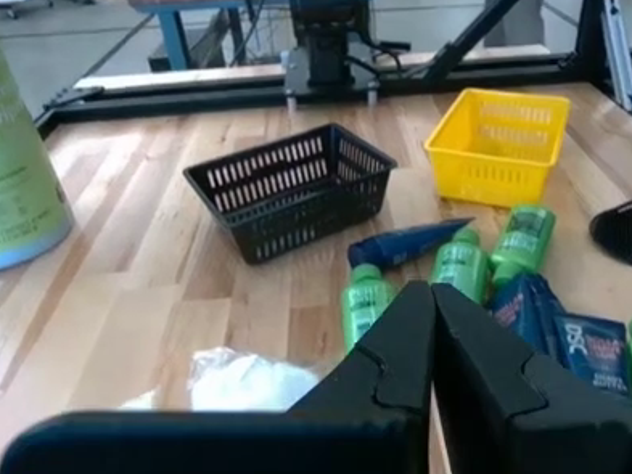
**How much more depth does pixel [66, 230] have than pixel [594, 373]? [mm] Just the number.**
232

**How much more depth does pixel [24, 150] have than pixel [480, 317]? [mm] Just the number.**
365

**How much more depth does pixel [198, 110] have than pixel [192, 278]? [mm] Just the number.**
289

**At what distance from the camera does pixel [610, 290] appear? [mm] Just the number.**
358

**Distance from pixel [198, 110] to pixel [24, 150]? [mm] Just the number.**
300

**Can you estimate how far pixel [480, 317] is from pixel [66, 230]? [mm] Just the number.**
489

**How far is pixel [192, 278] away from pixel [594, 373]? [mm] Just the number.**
300

